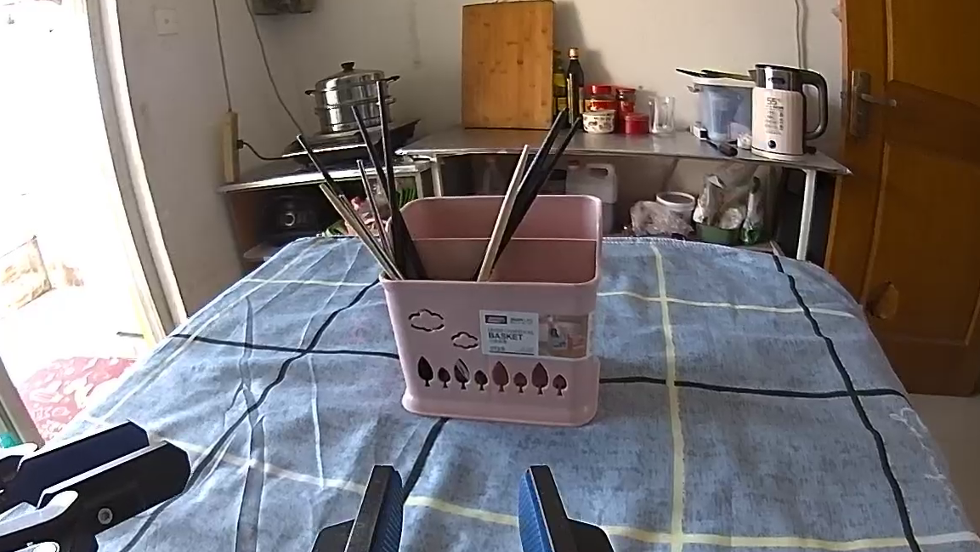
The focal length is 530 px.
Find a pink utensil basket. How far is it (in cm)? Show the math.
Position in the image: (500, 350)
Opposite edges: (388, 307), (594, 311)
Size in pixels = sqrt((594 - 388)^2 + (311 - 307)^2) = 206 px
Physical size ≈ 13.9 cm
Depth = focal length * physical size / size in pixels = 530 * 13.9 / 206 = 35.8 cm
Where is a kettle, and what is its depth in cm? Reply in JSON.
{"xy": [783, 128], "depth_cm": 100.2}
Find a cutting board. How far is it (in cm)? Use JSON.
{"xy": [504, 39], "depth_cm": 147.0}
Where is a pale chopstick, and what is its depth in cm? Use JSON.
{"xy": [509, 196], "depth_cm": 32.1}
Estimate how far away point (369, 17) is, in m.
1.582
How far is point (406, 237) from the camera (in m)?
0.374
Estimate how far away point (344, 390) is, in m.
0.430
